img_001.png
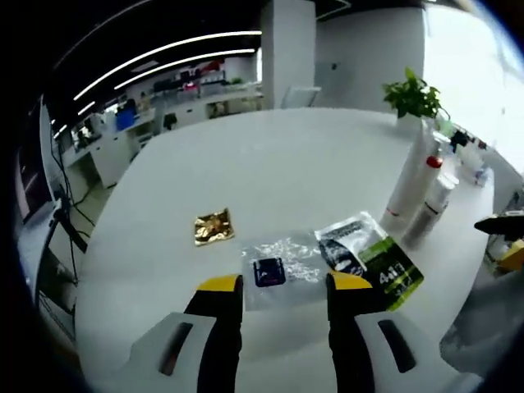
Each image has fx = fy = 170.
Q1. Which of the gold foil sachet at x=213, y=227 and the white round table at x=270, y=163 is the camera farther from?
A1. The white round table.

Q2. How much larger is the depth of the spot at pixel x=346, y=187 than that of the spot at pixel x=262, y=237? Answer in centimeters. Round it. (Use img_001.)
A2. 7 centimetres.

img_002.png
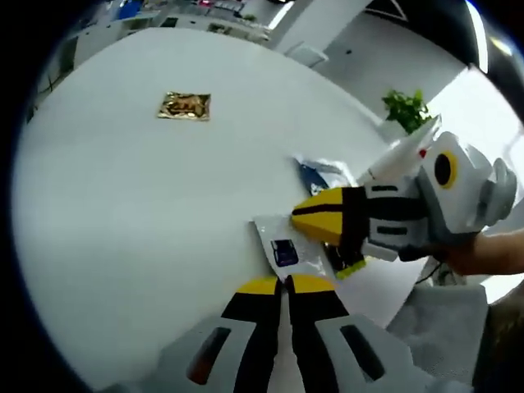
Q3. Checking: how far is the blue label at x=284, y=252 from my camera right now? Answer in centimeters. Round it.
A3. 14 centimetres.

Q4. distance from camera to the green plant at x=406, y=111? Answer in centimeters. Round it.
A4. 59 centimetres.

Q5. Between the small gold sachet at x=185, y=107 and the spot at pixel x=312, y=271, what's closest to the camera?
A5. The spot at pixel x=312, y=271.

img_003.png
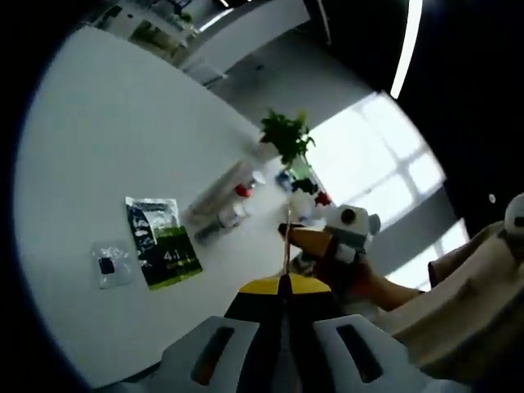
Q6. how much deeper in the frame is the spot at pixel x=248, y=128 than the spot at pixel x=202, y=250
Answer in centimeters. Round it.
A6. 100 centimetres.

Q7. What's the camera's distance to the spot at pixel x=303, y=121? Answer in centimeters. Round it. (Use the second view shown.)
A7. 30 centimetres.

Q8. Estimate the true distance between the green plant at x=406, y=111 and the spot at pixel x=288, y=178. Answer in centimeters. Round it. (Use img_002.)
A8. 91 centimetres.

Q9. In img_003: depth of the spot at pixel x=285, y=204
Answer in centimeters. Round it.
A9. 98 centimetres.

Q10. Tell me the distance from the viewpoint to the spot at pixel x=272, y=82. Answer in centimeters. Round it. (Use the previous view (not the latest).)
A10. 36 centimetres.

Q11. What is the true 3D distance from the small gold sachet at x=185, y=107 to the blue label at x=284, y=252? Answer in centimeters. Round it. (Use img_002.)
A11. 20 centimetres.

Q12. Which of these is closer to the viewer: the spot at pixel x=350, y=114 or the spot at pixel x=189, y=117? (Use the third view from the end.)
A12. The spot at pixel x=350, y=114.

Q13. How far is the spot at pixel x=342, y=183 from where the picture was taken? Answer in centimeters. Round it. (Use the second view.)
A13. 23 centimetres.

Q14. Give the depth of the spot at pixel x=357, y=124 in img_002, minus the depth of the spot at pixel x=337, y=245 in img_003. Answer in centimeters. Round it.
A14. 34 centimetres.

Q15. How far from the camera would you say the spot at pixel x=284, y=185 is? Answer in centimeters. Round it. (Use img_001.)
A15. 35 centimetres.

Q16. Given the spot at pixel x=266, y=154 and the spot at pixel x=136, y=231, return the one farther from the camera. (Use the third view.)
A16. The spot at pixel x=266, y=154.

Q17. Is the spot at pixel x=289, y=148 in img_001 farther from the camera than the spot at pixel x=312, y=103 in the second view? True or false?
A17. True.

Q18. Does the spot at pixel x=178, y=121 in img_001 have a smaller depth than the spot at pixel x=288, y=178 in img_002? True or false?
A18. False.

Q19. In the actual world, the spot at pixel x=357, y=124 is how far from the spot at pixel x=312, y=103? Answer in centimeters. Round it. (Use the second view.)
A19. 25 centimetres.

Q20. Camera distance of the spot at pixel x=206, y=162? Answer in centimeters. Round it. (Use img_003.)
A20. 54 centimetres.

